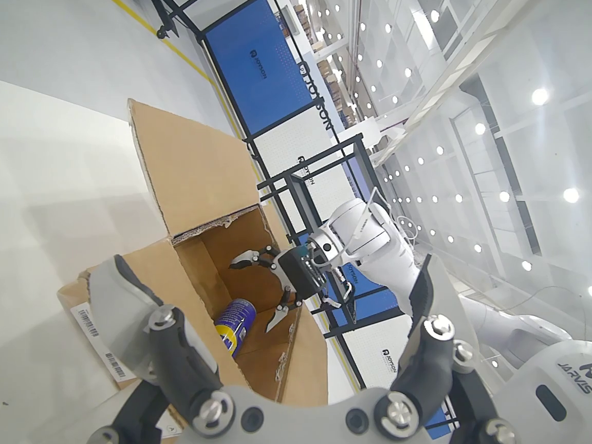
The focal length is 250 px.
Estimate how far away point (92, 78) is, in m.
1.254
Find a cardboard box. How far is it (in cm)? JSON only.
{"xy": [198, 171], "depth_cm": 28.0}
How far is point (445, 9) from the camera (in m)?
3.502
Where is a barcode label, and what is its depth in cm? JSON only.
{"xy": [81, 312], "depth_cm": 24.9}
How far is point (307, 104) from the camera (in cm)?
304.9
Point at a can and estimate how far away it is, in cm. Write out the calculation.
Position in the image: (235, 321)
Endpoints: (219, 317), (247, 332)
Size in pixels = √((247 − 219)² + (332 − 317)²) = 32 px
Physical size ≈ 5.6 cm
Depth = focal length × physical size ÷ size in pixels = 250 × 5.6 ÷ 32 = 43.8 cm
